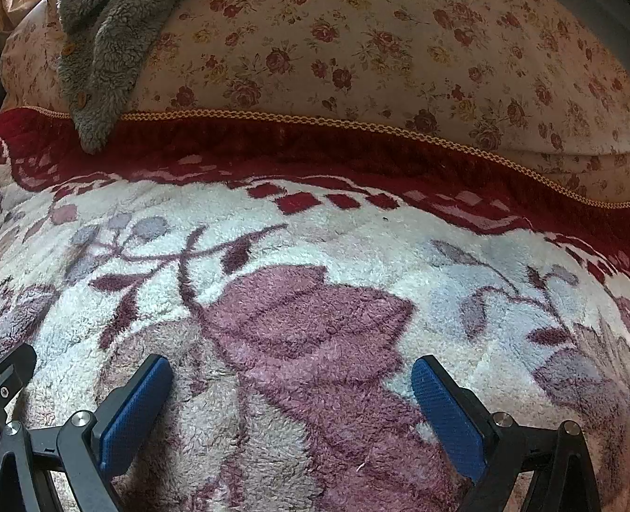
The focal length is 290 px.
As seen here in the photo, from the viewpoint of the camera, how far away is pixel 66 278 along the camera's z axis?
131 millimetres

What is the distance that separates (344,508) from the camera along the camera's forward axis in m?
0.068

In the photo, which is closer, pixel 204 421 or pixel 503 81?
pixel 204 421

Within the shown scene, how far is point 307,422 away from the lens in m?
0.091

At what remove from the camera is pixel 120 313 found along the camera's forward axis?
118 mm

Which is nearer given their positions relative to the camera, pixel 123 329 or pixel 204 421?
pixel 204 421

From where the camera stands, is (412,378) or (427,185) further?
(427,185)

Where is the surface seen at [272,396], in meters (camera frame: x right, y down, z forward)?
(-0.015, 0.052, 0.098)

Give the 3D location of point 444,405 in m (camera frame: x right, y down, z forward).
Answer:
(0.044, 0.049, 0.080)

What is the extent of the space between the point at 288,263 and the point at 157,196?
0.131 metres

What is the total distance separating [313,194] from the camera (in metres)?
0.207

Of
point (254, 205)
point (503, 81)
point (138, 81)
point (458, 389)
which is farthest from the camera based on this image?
point (138, 81)

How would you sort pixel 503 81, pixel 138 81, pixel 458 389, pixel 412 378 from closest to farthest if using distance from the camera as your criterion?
1. pixel 458 389
2. pixel 412 378
3. pixel 503 81
4. pixel 138 81

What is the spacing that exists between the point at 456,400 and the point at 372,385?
0.036 meters

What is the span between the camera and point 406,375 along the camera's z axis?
10.6 cm

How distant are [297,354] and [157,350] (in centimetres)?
6.2

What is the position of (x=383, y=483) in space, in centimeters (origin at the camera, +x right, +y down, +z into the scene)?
(2.6, 7.8, 7.5)

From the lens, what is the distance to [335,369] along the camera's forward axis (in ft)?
0.352

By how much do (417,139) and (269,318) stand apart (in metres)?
0.230

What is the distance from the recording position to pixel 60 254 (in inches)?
5.78

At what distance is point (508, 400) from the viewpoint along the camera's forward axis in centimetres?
9.4

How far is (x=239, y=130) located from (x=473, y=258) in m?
0.241

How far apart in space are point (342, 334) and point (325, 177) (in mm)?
148
